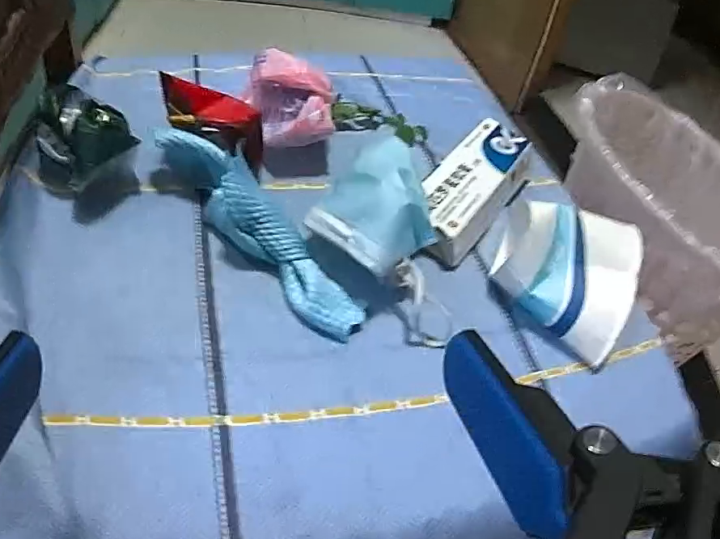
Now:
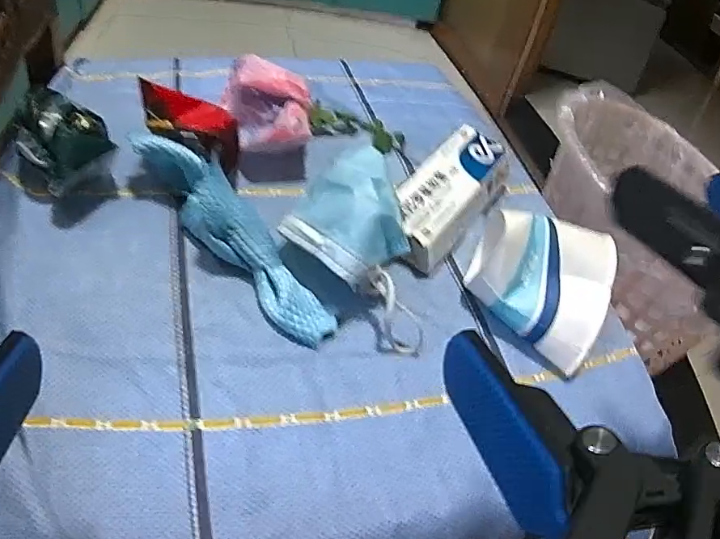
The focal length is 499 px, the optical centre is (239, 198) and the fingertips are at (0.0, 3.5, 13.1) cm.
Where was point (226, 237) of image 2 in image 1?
[252, 231]
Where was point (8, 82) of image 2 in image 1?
[27, 79]
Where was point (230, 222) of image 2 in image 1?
[256, 216]
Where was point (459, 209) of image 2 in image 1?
[485, 201]
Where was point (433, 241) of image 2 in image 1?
[459, 233]
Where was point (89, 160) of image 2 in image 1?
[110, 155]
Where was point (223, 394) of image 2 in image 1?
[251, 390]
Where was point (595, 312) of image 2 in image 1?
[621, 302]
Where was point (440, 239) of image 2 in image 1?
[466, 231]
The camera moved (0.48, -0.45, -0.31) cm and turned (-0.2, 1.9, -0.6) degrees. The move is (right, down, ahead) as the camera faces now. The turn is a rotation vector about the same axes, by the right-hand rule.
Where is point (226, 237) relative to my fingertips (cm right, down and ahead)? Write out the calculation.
Match in image 1: (252, 231)
Lens distortion: small
With the camera's turn undone = (252, 231) rotated by (0.2, -1.9, 0.6) degrees = (235, 229)
Shift in x = 235 - 226 = 9 px, too small to triangulate
Estimated depth ≈ 26.3 cm
Right of the camera = (x - centre x) * depth / focal length = (226 - 239) * 26.3 / 499 = -0.7 cm
Down from the camera = (y - centre y) * depth / focal length = (237 - 198) * 26.3 / 499 = 2.1 cm
From the fingertips = (right, down, depth) - fingertips = (-0.7, 2.1, 26.3) - (0.0, 3.5, 13.1) = (-0.7, -1.4, 13.2) cm
Between the fingers? no
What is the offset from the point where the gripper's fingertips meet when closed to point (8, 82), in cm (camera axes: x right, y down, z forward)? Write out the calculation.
Match in image 1: (27, 79)
Lens distortion: too large to triangulate
Estimated depth ≈ 28.9 cm
Right of the camera ≈ -14.8 cm
Down from the camera ≈ -7.4 cm
From the fingertips = (right, down, depth) - fingertips = (-14.8, -7.4, 28.9) - (0.0, 3.5, 13.1) = (-14.8, -10.9, 15.8) cm
Between the fingers? no
